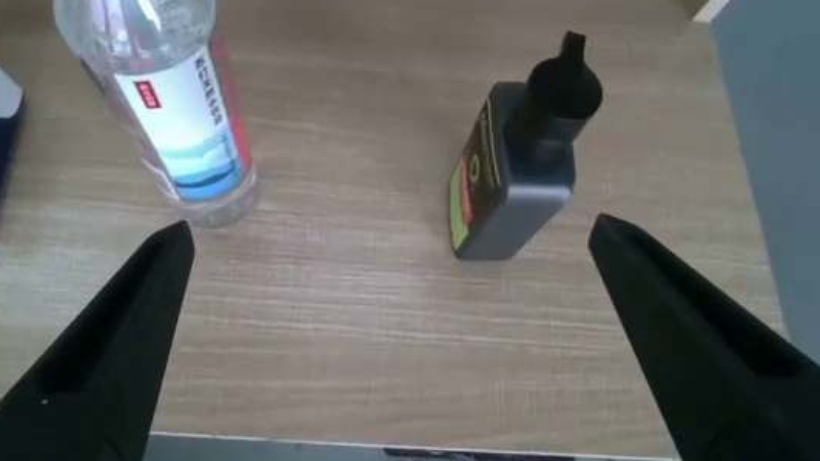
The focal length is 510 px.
**Question:** I need the width of the small black bottle. (Unit: centimeters) Leave out the unit.
**Answer:** 5.6

**Question:** Compute the depth of the small black bottle in camera coordinates. (Unit: centimeters) Leave out the unit.
**Answer:** 22.5

